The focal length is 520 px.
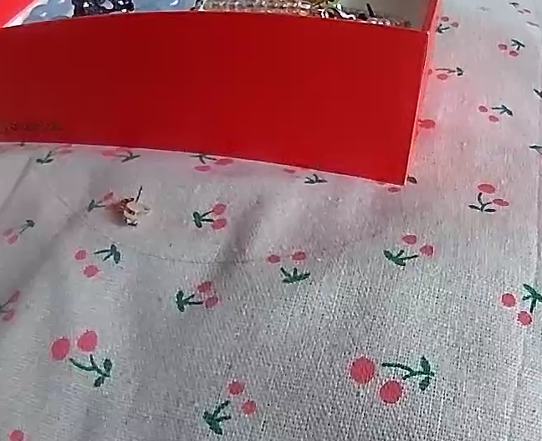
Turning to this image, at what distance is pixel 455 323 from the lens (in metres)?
0.118

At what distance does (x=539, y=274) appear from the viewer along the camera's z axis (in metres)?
0.128

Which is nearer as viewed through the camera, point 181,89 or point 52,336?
point 52,336

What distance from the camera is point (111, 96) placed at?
0.567 ft

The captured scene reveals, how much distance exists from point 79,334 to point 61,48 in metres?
0.098

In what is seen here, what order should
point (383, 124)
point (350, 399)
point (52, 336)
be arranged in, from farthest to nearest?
point (383, 124), point (52, 336), point (350, 399)

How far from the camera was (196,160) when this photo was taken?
0.177 m

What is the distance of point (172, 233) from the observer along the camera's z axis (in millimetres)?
151

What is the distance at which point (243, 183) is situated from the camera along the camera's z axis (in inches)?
6.48

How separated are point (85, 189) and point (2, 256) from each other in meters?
0.037

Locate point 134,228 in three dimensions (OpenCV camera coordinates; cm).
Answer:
(-4.2, 0.1, 15.5)

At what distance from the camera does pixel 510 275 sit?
0.128 m

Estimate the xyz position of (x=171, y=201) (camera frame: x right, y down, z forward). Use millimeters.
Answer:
(-31, -7, 162)

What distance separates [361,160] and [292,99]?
0.030 m

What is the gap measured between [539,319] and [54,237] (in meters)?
0.145

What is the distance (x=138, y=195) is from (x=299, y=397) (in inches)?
3.51

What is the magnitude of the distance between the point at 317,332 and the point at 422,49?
3.09 inches

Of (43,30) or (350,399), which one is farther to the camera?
(43,30)

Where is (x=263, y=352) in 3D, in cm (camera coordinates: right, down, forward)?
(-0.2, 3.1, 11.9)

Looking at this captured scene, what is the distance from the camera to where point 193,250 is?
0.475 ft

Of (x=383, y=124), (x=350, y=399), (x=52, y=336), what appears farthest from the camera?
(x=383, y=124)

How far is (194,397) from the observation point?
0.372 ft
